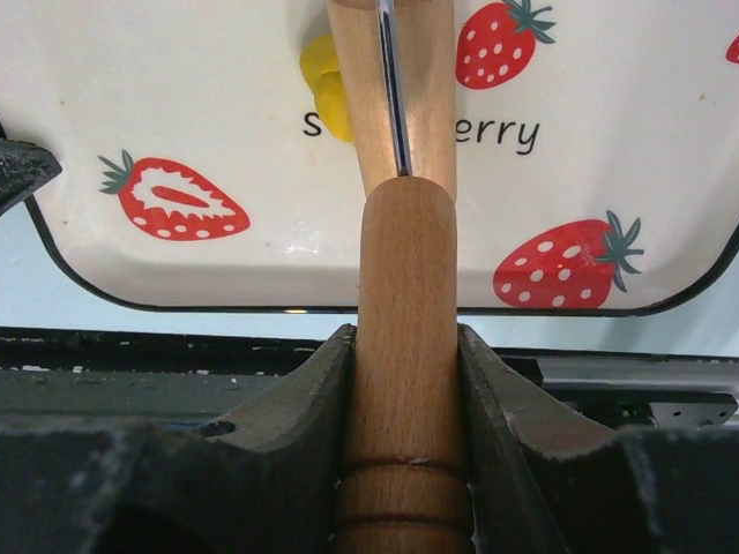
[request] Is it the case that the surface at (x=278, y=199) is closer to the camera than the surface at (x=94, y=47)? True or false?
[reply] False
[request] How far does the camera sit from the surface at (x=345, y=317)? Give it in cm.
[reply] 31
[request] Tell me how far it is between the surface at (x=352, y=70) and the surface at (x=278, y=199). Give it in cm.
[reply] 9
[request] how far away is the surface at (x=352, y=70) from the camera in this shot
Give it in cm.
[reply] 17
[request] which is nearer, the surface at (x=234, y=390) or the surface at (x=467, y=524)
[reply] surface at (x=467, y=524)
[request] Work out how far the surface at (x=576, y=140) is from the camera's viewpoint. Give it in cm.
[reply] 23
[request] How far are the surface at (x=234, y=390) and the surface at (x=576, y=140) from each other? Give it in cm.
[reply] 27
